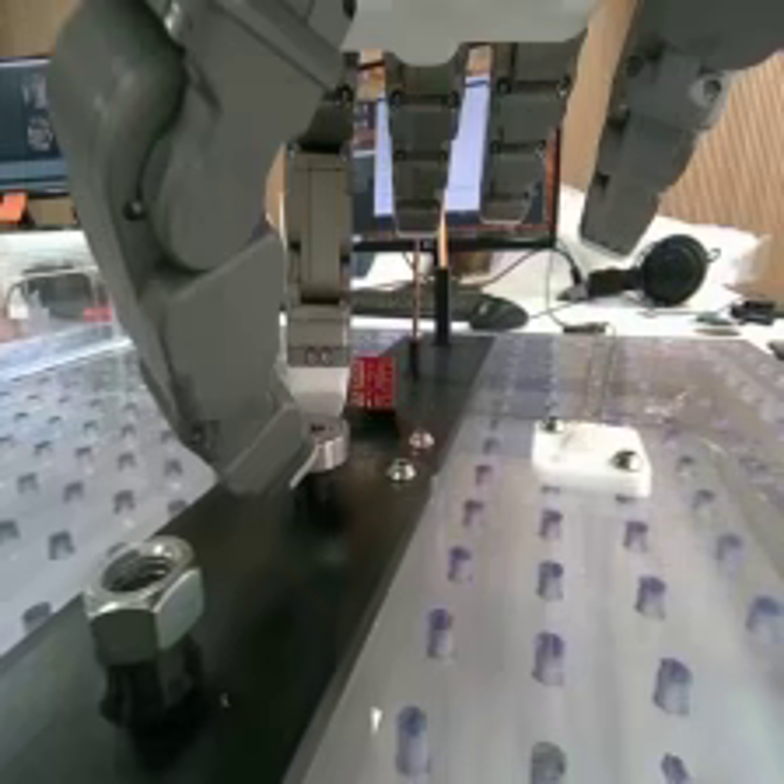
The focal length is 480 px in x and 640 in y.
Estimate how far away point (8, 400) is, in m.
0.275
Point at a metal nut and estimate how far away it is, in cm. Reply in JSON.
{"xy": [148, 596], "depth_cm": 8.1}
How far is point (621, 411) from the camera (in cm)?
22.8
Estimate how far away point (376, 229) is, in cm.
107.4
